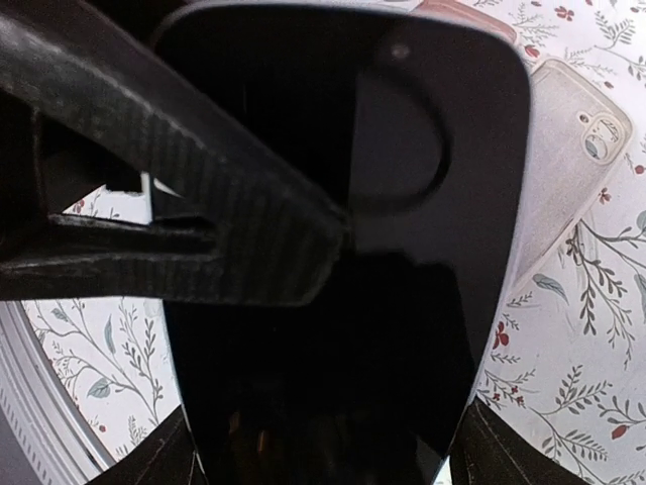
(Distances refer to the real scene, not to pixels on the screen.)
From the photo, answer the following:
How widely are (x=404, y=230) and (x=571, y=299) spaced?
141 millimetres

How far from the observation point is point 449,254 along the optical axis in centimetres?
6.8

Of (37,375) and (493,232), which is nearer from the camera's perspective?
(493,232)

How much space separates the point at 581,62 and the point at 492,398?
0.719 ft

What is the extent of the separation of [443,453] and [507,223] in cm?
6.3

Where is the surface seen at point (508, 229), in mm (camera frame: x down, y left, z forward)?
(-2, -38, 65)

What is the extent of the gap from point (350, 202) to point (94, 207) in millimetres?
266

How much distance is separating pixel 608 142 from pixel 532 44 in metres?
0.083

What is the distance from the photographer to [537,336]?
14.7cm

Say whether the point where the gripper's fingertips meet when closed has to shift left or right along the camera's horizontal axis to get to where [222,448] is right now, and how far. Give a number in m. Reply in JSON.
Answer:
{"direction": "left", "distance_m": 0.028}

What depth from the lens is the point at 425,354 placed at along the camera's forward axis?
2.94 inches

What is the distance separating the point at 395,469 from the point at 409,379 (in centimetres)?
3.4

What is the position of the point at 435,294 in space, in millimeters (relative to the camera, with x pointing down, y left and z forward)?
(12, -24, 71)

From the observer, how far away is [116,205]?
23.4cm

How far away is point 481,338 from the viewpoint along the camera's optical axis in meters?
0.071

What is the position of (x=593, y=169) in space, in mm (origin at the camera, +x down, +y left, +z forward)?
(-41, -154, 153)

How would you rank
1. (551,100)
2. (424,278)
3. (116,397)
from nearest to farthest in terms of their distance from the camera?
(424,278), (551,100), (116,397)

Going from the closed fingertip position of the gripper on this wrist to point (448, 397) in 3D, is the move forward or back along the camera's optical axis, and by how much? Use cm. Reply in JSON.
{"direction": "back", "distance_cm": 1.9}

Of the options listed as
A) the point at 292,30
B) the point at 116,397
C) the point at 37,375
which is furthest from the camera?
the point at 37,375

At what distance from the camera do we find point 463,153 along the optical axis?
0.060 meters

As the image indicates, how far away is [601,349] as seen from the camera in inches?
5.30

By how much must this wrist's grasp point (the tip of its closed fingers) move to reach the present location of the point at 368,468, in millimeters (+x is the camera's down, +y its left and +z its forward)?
(13, -11, -10)

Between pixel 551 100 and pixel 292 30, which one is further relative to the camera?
pixel 551 100

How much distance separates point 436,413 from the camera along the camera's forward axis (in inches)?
3.01

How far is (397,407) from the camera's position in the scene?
0.077m

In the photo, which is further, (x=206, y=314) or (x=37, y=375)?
(x=37, y=375)

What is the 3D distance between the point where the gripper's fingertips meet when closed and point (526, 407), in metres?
0.116
